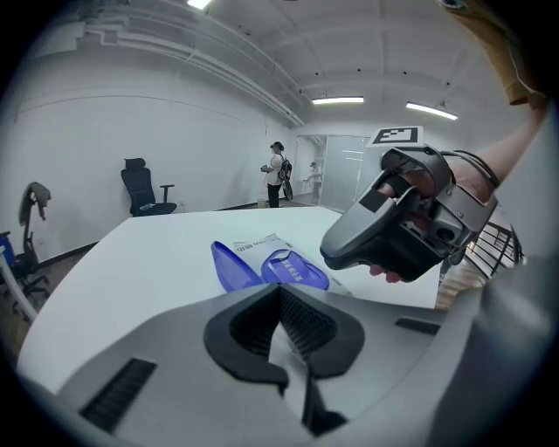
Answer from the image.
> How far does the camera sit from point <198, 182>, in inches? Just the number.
85.7
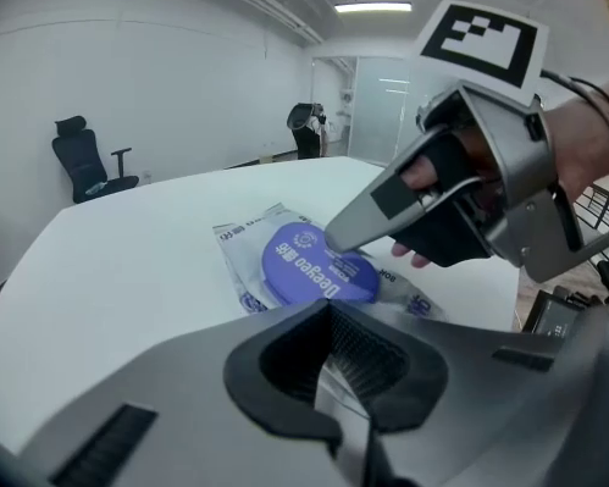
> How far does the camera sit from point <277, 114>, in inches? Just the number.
125.2
